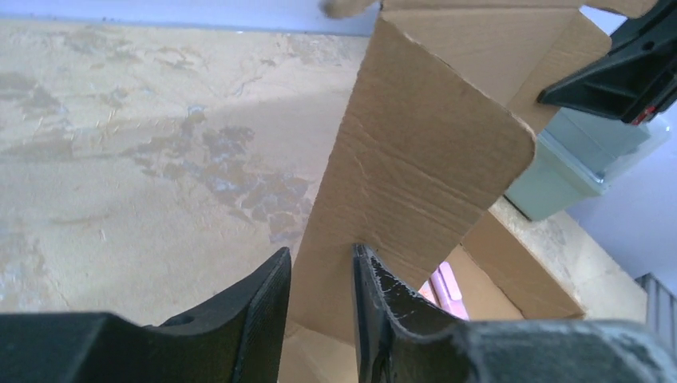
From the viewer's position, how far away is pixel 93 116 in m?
0.297

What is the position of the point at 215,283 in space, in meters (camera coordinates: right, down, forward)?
(-0.098, 0.068, 0.261)

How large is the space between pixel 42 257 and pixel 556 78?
1.356 feet

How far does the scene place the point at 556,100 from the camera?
30.4 centimetres

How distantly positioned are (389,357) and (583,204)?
2.515ft

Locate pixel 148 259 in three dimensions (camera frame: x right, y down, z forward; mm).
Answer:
(-143, 48, 248)

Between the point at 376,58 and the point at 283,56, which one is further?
the point at 283,56

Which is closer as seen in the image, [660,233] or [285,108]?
[285,108]

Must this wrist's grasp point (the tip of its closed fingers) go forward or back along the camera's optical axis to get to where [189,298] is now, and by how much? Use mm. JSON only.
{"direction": "forward", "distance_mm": 98}

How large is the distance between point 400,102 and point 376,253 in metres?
0.066

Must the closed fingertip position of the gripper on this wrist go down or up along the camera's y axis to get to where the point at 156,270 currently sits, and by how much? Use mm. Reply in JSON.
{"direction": "down", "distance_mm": 31}

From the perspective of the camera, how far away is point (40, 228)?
22.8 centimetres

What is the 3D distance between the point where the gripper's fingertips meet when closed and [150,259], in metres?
0.169

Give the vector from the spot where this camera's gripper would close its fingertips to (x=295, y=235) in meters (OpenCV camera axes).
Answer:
(-0.037, 0.014, 0.175)

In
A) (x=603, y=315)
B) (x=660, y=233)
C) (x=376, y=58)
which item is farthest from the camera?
(x=660, y=233)

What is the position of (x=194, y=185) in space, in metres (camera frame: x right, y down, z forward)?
(-0.133, -0.008, 0.304)

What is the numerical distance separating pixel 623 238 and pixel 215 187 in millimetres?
743

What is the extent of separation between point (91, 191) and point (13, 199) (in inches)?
1.70

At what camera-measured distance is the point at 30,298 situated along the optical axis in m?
0.204

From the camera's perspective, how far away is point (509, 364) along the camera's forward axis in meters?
0.031

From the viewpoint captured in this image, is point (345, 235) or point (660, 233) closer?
point (345, 235)

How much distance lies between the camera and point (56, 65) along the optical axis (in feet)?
1.023

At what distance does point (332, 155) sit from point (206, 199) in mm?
216

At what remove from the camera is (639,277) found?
2.137 ft

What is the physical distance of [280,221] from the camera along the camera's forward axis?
0.325 m

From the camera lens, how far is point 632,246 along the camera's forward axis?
2.122ft

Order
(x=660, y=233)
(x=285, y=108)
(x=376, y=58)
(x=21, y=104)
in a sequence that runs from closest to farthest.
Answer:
(x=376, y=58), (x=21, y=104), (x=285, y=108), (x=660, y=233)
